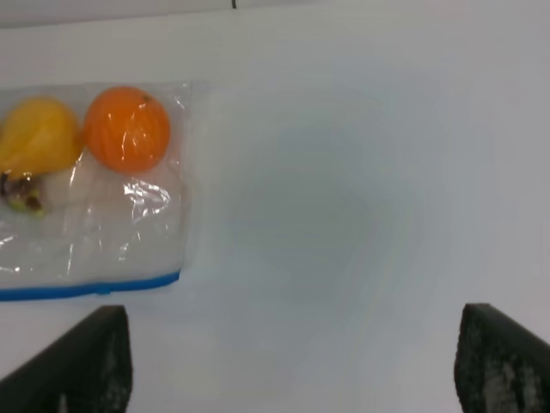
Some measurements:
1. Based on this photo, what's the distance between the bag located at (95,216) and the spot at pixel (210,129)? Use a full sentence.
distance from the bag located at (95,216) to the spot at pixel (210,129) is roughly 5.4 inches
2. The bag located at (95,216) — depth? Use a full sentence.
The depth of the bag located at (95,216) is 18.4 inches.
3. Which object, the spot at pixel (424,248) or the spot at pixel (210,129), has more distance to the camera? Use a full sentence.
Of the spot at pixel (424,248) and the spot at pixel (210,129), the one sitting further away is the spot at pixel (210,129).
